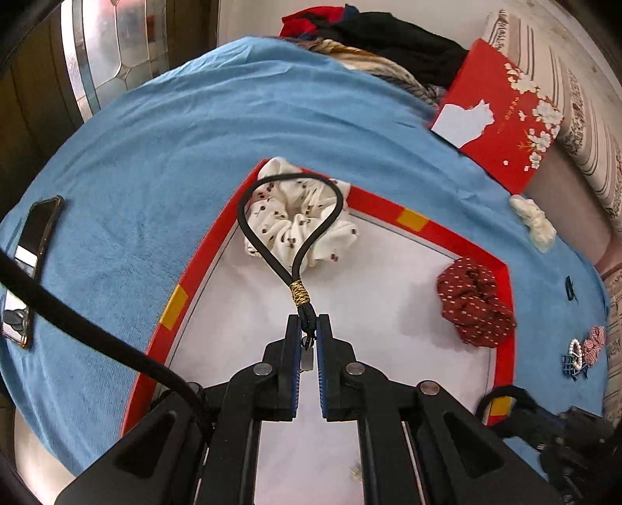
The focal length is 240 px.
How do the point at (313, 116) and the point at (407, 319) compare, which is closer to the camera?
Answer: the point at (407, 319)
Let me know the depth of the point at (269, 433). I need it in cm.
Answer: 11.5 centimeters
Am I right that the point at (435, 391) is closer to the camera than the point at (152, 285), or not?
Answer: yes
